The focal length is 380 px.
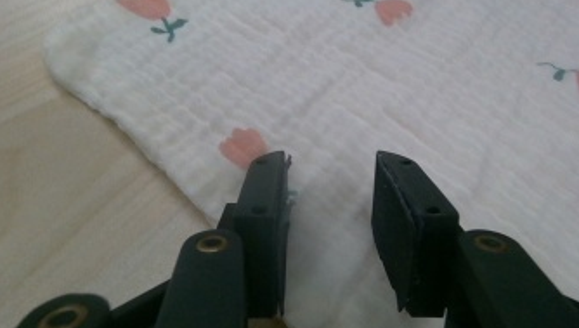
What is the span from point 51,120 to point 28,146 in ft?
0.035

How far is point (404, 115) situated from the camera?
13.9 cm

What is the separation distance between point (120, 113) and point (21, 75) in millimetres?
37

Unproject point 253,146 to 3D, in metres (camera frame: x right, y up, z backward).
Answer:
(-0.012, 0.006, -0.126)

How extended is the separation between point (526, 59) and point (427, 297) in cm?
13.7

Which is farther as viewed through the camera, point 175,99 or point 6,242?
point 175,99

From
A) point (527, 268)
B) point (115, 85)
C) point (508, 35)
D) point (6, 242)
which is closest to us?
point (527, 268)

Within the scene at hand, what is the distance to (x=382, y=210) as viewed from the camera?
0.296 ft

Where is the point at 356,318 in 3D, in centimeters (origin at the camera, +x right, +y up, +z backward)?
(1.8, -4.3, -10.4)

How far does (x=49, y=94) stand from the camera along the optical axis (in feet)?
0.414

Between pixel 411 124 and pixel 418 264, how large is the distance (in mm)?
77

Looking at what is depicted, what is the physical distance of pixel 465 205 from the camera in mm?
124

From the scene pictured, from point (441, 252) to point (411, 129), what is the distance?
0.073 m

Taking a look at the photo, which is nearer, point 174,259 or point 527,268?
point 527,268

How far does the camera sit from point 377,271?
11.1 centimetres

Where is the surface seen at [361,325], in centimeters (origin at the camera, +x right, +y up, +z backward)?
(2.0, -4.4, -10.3)

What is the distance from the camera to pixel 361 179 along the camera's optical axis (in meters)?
0.125

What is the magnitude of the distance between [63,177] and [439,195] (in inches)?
4.14

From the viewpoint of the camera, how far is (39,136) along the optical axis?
0.390ft

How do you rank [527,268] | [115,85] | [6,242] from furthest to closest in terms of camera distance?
[115,85] > [6,242] > [527,268]

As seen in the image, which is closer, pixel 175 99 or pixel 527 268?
pixel 527 268

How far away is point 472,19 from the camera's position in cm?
17.0

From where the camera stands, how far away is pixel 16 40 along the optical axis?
13.5cm
